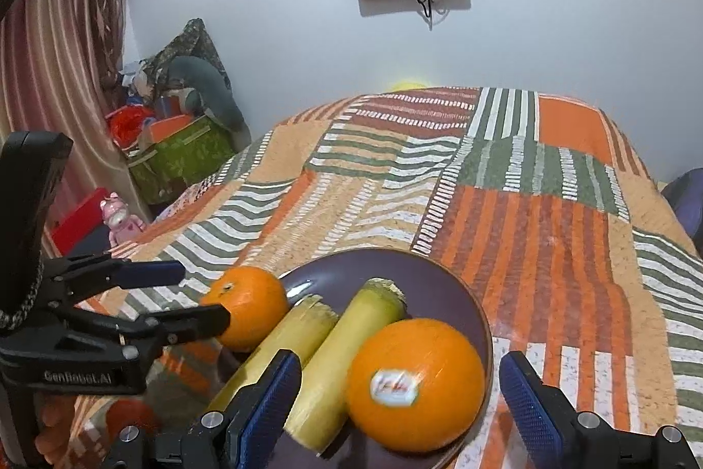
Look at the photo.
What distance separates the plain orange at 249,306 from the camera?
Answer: 191 millimeters
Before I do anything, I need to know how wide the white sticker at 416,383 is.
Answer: 16 millimeters
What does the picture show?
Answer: Black grippers are around a dark plate of oranges and pale green stalk pieces on a bed with a patterned cover.
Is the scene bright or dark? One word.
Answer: Bright
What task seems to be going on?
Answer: Grippers seem to be handling the fruit on a plate.
